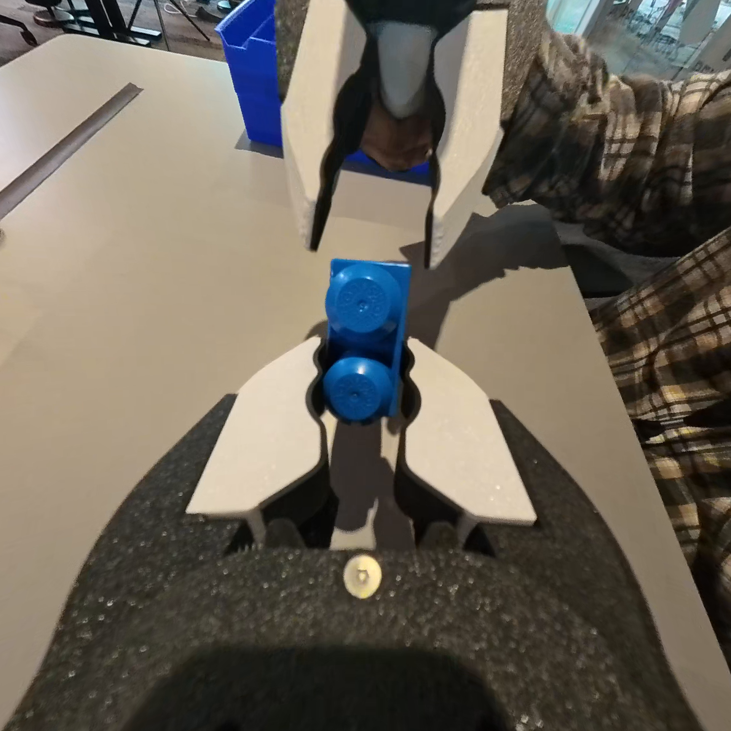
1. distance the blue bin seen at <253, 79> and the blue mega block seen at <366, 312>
The straight-line distance between the blue bin seen at <253, 79> and the blue mega block seen at <366, 312> is 40.3 cm.
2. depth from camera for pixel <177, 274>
The distance between the lens and pixel <177, 274> is 27.8 cm.
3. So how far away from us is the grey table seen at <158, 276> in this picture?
Looking through the camera, the grey table seen at <158, 276> is about 27.5 cm away.
